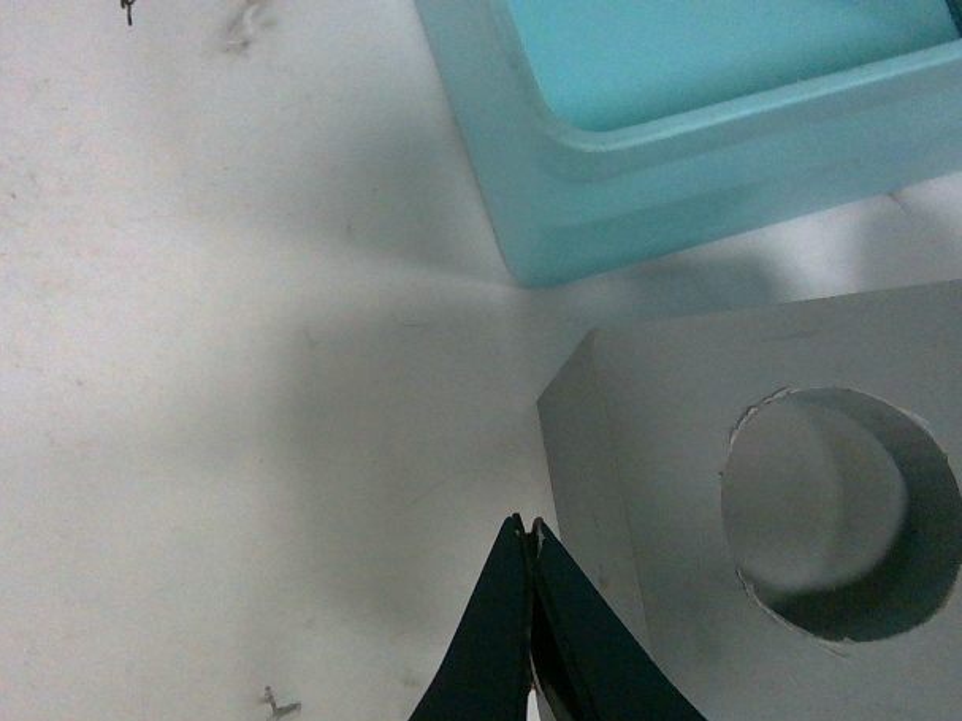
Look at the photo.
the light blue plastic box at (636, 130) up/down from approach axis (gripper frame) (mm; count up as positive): +52
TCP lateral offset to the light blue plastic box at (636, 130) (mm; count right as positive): +26
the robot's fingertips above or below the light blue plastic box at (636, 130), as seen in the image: below
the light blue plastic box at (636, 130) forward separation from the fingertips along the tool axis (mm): 51
